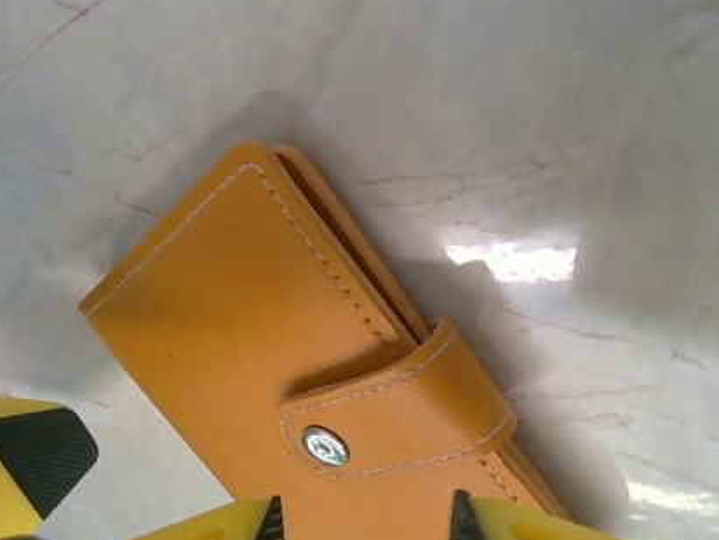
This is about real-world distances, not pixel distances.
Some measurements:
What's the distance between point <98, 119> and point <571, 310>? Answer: Around 10 centimeters
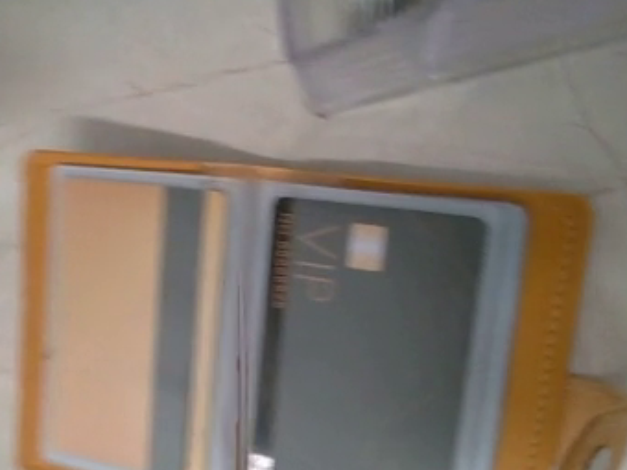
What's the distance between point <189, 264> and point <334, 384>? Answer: Around 5 centimeters
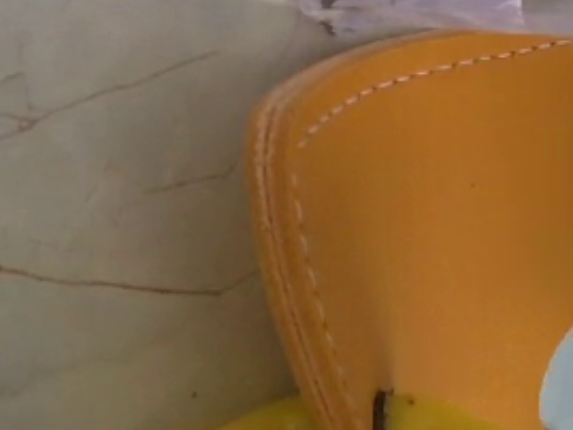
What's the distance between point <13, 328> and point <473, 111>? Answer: Around 5 centimeters
